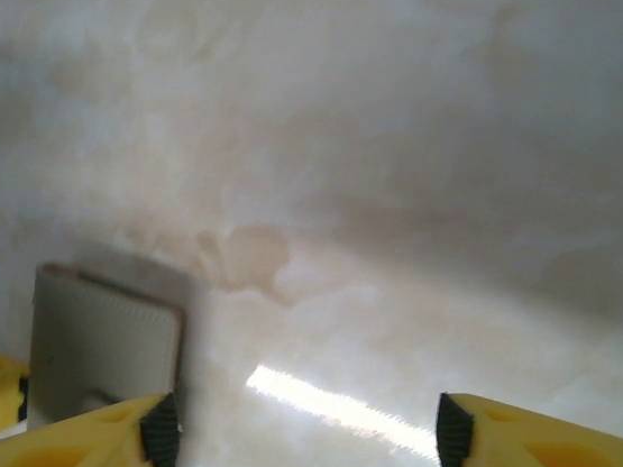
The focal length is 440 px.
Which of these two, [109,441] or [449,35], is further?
[449,35]

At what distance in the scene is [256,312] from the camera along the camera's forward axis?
161 millimetres

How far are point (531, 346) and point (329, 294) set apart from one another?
0.06 metres

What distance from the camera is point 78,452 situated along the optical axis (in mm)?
67

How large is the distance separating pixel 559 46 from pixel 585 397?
0.10 m

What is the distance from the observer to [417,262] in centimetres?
13.7

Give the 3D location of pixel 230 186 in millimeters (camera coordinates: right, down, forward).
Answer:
(-29, -17, 161)

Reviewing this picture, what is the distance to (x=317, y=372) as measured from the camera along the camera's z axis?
6.03 inches

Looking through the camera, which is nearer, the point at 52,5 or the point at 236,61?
the point at 236,61

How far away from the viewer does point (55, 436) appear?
0.229 ft

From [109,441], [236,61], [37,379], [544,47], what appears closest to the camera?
[109,441]

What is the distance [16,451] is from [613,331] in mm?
137

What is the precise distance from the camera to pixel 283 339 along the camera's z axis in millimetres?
157

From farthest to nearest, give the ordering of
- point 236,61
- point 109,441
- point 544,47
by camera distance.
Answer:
1. point 236,61
2. point 544,47
3. point 109,441

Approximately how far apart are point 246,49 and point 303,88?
2.6 centimetres

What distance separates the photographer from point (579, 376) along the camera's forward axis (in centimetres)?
12.2

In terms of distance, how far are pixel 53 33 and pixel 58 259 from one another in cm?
9.9

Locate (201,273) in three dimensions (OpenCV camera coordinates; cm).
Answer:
(-4.2, 1.5, 16.9)

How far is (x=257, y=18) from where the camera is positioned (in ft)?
0.50

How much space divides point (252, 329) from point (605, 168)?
4.77 inches

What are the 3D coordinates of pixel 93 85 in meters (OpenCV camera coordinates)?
(-0.091, -0.062, 0.184)

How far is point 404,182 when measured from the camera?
137mm
